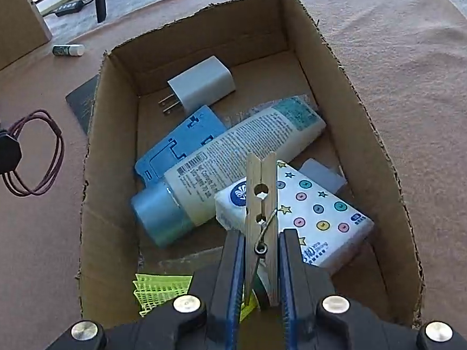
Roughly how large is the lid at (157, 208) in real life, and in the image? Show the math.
True size ≈ 3.9 cm
Opposite edges: (144, 189), (177, 239)
Size in the image = √((177 - 144)² + (239 - 189)²) = 60 px
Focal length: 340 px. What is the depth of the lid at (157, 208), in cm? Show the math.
Depth = focal length × true size / size in the image = 340 × 3.9 / 60 = 22.1 cm
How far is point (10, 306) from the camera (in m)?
0.221
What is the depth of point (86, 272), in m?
0.161
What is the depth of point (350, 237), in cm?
16.3
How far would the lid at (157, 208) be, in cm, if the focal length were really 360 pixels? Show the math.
Depth = focal length × true size / size in the image = 360 × 3.9 / 60 = 23.4 cm
